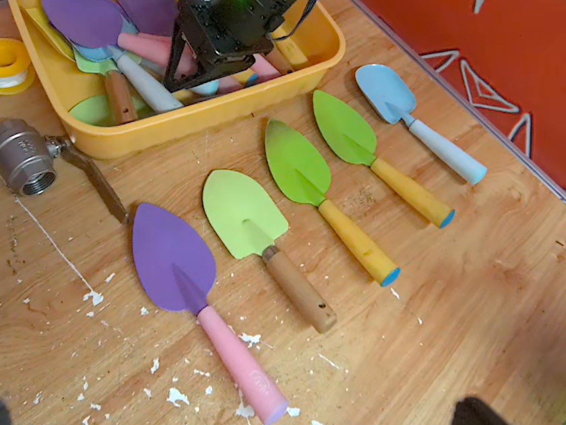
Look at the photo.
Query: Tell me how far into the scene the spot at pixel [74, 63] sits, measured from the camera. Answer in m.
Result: 0.477 meters
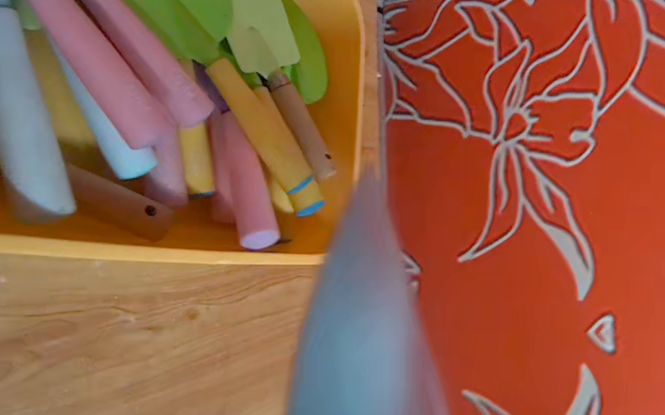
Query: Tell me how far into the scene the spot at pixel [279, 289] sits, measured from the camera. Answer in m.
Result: 0.524 meters
